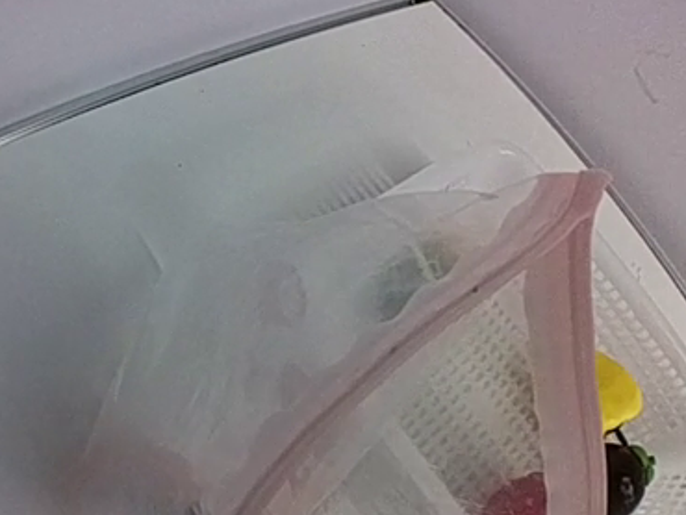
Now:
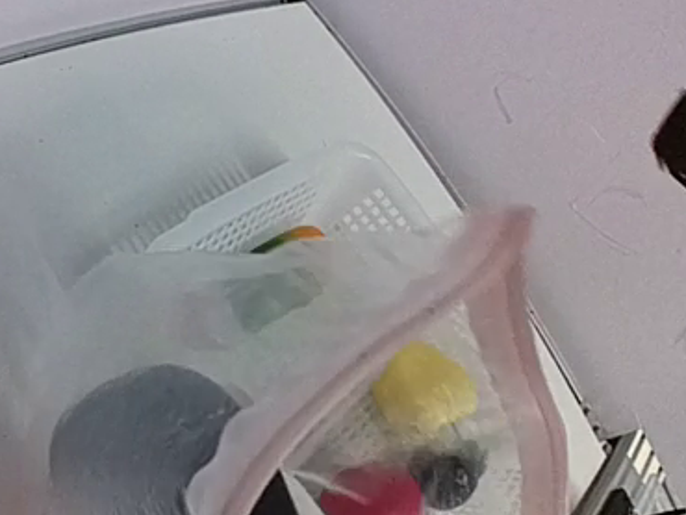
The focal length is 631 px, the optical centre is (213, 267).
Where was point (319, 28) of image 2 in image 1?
[451, 26]
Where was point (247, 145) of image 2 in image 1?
[389, 152]
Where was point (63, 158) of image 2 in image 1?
[204, 181]
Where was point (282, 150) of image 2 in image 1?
[425, 153]
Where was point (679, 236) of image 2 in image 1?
out of view
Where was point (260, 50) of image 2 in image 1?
[393, 55]
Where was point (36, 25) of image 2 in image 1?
[164, 51]
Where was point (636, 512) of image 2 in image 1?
out of view
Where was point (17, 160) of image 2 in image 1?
[157, 186]
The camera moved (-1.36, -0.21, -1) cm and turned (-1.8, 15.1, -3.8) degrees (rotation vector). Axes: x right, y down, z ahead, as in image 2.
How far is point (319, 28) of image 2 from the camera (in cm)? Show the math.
Same point in image 1: (451, 26)
Lens distortion: too large to triangulate
Depth ≈ 75.7 cm
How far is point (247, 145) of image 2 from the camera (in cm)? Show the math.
Same point in image 1: (389, 152)
Lens distortion: too large to triangulate
Depth ≈ 62.2 cm
